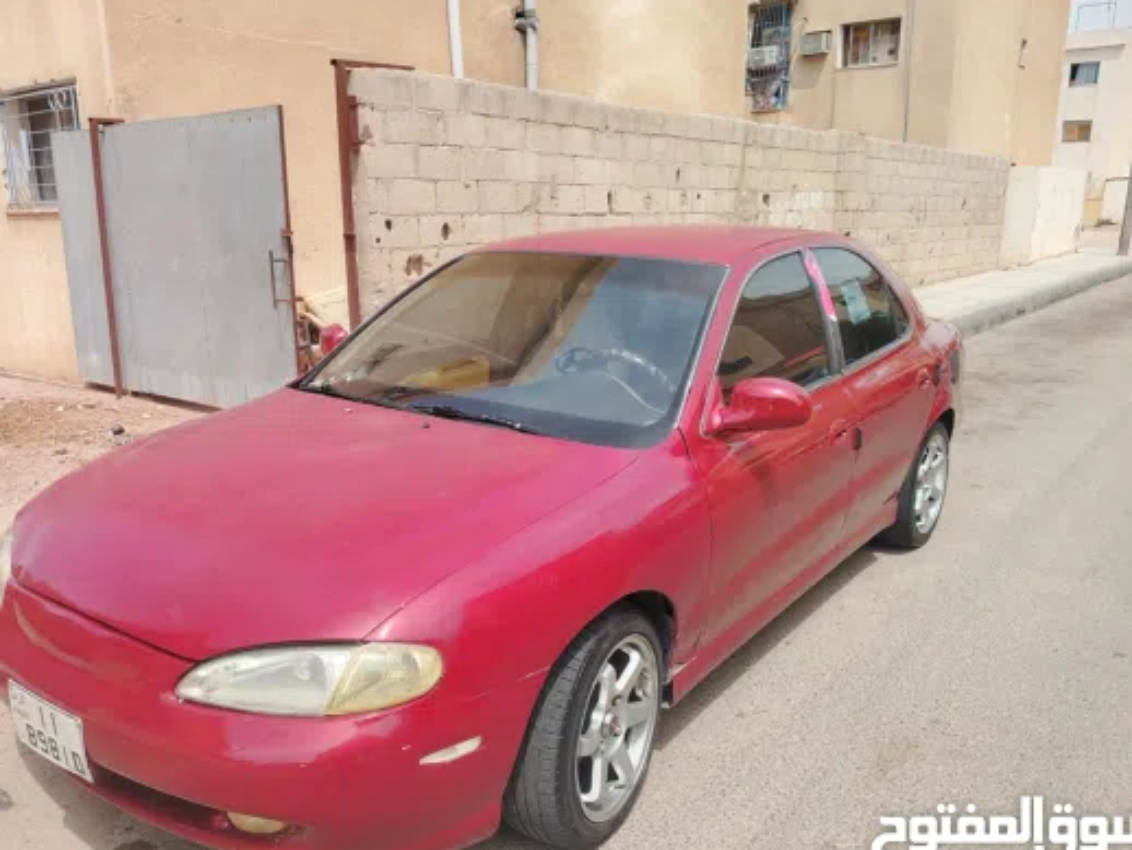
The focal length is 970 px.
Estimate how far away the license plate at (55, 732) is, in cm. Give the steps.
Edges: (9, 683), (91, 782)
Actual size ≈ 26.7 cm
Apparent size = √((91 - 9)² + (782 - 683)²) = 129 px
Distance from the camera = focal length · actual size / apparent size = 970 · 26.7 / 129 = 200.8 cm
